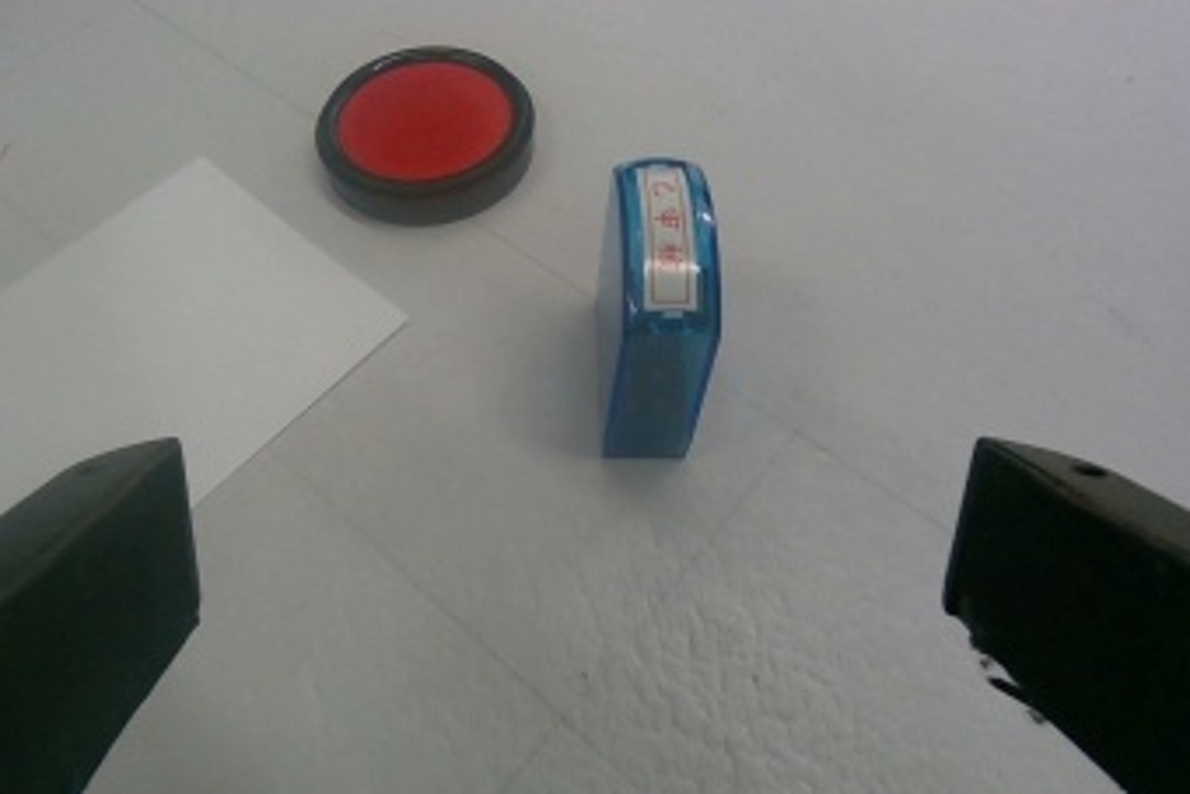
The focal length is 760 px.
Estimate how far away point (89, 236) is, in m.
0.241
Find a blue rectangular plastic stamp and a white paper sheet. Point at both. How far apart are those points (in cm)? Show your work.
Blue rectangular plastic stamp: pixel (656, 274), depth ≈ 14.9 cm
White paper sheet: pixel (187, 323), depth ≈ 22.1 cm
Gap in the image plane ≈ 12.2 cm
Depth gap = 22.1 − 14.9 = 7.2 cm
Distance = √(gap in the image plane² + depth gap²) = √(12.2² + 7.2²) = 14.2 cm
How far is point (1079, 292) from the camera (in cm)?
20.6
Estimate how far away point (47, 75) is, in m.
0.281
